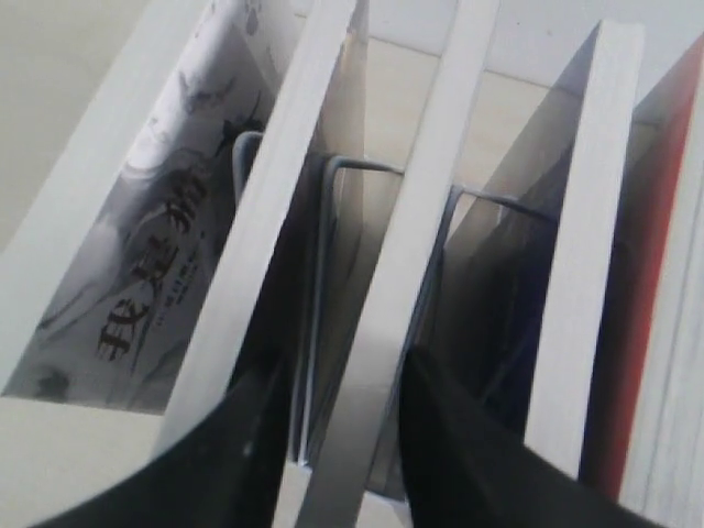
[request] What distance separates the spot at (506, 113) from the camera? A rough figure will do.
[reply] Roughly 15 in
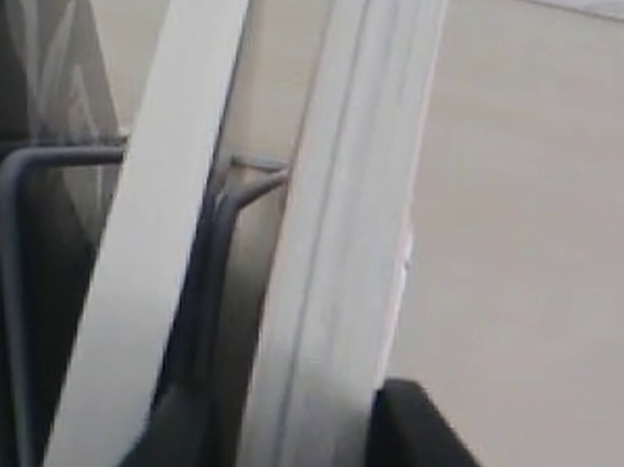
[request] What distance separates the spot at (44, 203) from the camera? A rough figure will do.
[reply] Roughly 7 in
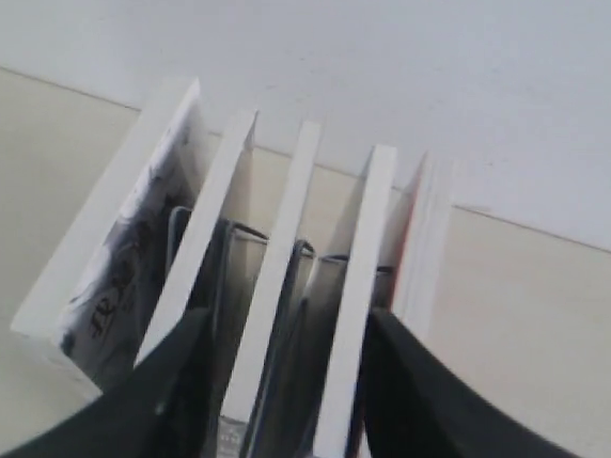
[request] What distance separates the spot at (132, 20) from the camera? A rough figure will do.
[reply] Roughly 17 in
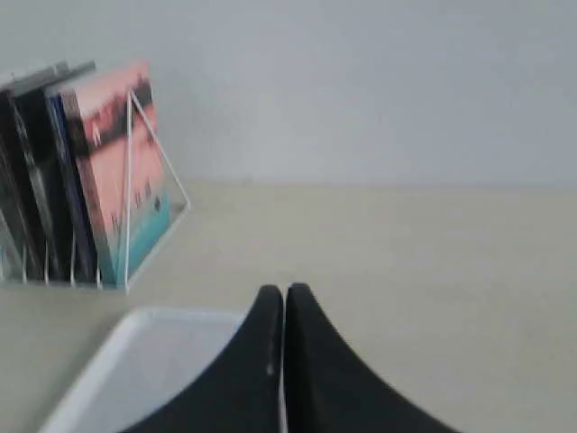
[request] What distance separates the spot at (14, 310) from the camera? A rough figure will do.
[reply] Roughly 18 in
